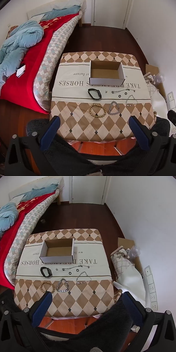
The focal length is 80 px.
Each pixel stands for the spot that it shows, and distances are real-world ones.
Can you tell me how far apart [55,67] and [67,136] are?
1.593 feet

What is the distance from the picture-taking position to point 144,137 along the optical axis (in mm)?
58

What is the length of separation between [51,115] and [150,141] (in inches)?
16.84

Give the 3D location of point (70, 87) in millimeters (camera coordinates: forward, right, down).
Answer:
(452, -97, -3)

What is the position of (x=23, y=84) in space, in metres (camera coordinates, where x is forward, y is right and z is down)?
(0.419, -0.422, -0.025)

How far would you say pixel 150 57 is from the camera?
3.143 ft

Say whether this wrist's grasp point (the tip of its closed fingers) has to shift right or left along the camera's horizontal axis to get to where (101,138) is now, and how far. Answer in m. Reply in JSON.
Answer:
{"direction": "right", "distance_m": 0.049}

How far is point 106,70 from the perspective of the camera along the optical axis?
1.633ft

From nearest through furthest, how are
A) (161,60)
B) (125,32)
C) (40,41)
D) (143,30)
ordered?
(40,41) → (161,60) → (143,30) → (125,32)

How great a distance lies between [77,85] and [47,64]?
29.6 cm

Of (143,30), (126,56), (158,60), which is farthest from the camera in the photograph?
(143,30)

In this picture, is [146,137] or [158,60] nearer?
[146,137]

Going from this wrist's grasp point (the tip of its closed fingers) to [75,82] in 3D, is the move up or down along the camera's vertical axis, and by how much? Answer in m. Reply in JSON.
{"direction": "up", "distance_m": 0.069}

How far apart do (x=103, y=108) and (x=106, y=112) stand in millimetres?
27

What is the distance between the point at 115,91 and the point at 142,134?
0.381m

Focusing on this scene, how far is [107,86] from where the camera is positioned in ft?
1.474

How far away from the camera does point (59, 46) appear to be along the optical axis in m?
0.655

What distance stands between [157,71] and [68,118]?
1096 millimetres

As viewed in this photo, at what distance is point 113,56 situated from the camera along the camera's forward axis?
557 millimetres

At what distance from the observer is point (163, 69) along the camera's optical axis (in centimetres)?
68.4

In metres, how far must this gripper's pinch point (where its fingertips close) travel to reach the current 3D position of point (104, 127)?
0.273

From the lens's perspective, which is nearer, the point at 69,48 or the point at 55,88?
the point at 55,88

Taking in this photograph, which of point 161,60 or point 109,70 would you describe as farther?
point 161,60

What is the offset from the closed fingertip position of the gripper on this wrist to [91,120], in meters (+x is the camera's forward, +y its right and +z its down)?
(0.242, 0.004, 0.111)

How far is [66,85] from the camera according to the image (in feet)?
1.502

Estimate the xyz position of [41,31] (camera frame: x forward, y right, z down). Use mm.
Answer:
(564, -452, -543)

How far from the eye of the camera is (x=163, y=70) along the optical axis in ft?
2.224
